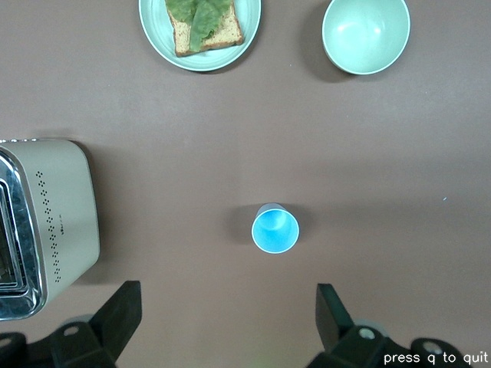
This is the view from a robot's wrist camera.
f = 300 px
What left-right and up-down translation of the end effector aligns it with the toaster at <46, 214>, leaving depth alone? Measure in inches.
Lining up the fingers on the toaster at <46, 214> means moving them 10.8 inches to the left and 0.1 inches up.
